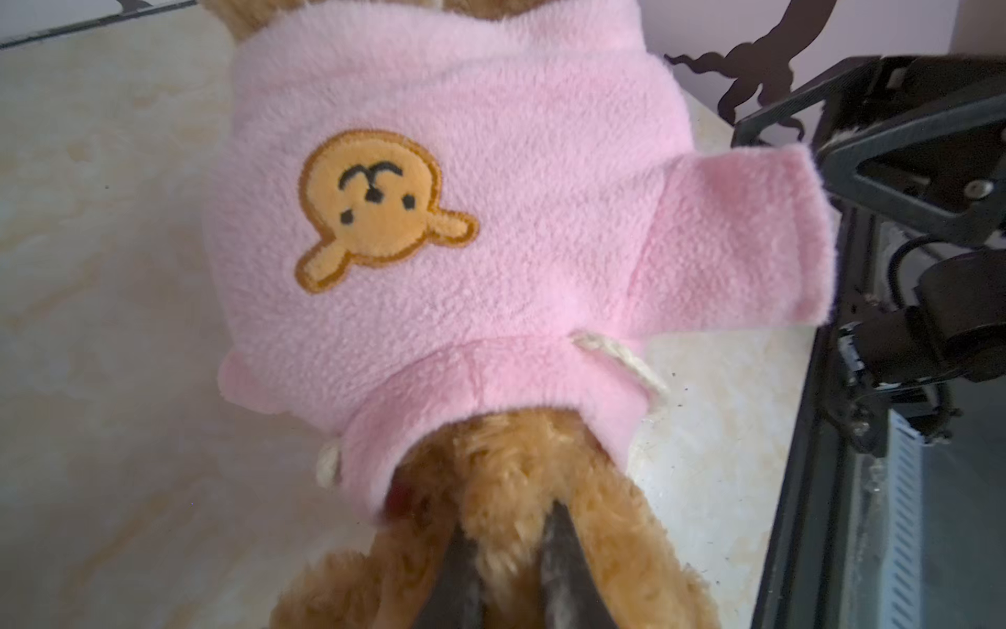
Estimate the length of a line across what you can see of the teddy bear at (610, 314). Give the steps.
Real span ≈ 14.4 cm
Edge pixels: (225, 314), (827, 314)
Span in the image = 827 − 225 = 602 px
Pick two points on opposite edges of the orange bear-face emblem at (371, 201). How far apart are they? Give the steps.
Real span ≈ 3.2 cm
Edge pixels: (348, 131), (391, 263)
Span in the image = √((391 − 348)² + (263 − 131)²) = 139 px
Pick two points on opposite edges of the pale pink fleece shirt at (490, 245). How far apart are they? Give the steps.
Real span ≈ 14.3 cm
Edge pixels: (213, 272), (829, 213)
Span in the image = √((829 − 213)² + (272 − 213)²) = 619 px
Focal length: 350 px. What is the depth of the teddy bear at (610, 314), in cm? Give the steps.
Depth = focal length × real span / span in the image = 350 × 14.4 / 602 = 8.4 cm
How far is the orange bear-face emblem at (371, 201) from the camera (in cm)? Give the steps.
Depth = focal length × real span / span in the image = 350 × 3.2 / 139 = 8.1 cm
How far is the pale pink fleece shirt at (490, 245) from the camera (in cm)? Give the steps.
Depth = focal length × real span / span in the image = 350 × 14.3 / 619 = 8.1 cm
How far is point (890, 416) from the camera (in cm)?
36.4
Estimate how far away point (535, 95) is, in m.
0.093
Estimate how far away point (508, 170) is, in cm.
8.8
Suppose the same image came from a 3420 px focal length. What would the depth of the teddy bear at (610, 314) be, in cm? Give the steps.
Depth = focal length × real span / span in the image = 3420 × 14.4 / 602 = 81.8 cm
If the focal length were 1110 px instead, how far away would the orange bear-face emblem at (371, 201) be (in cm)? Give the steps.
Depth = focal length × real span / span in the image = 1110 × 3.2 / 139 = 25.6 cm
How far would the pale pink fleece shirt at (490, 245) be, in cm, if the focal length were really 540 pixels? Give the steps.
Depth = focal length × real span / span in the image = 540 × 14.3 / 619 = 12.5 cm
